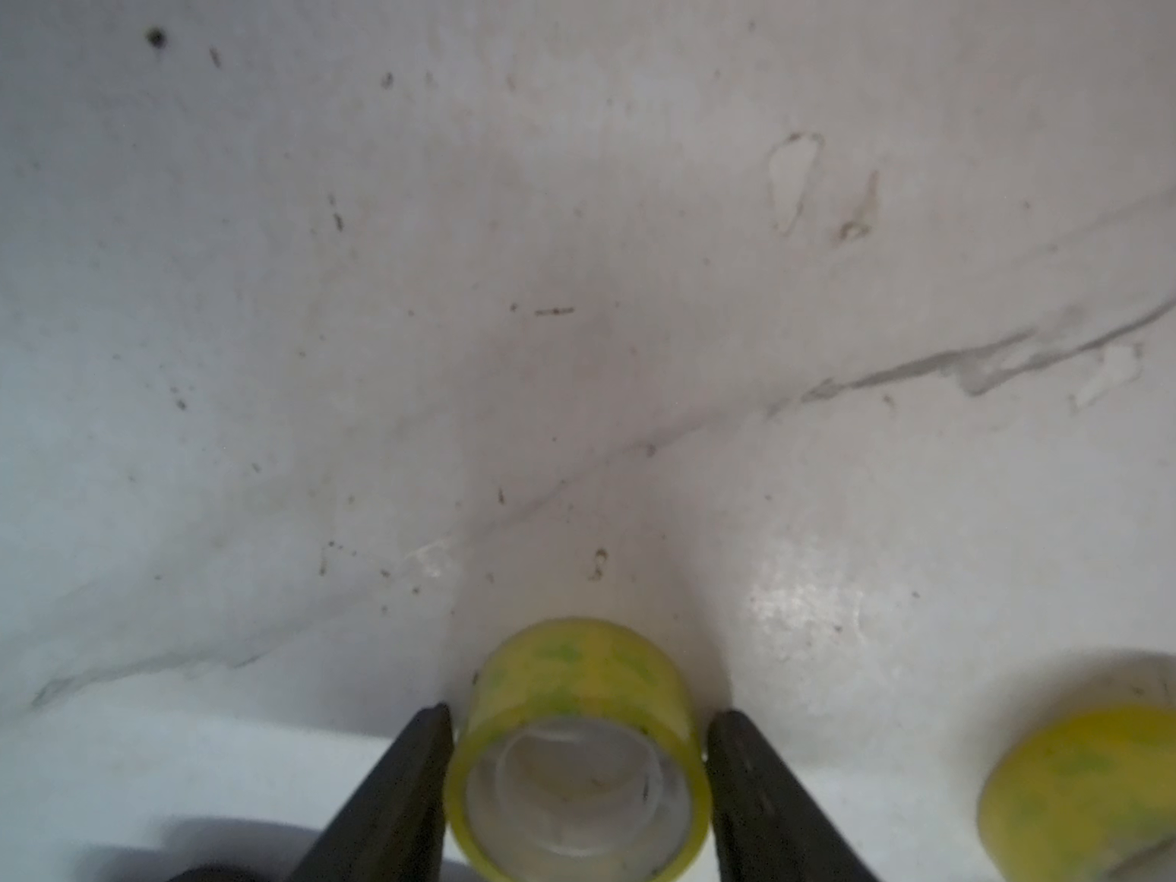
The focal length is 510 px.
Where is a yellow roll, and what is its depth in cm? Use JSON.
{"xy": [575, 776], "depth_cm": 9.5}
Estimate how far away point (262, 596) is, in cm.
9.2
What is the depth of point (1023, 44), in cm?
6.5
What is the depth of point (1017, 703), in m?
0.09
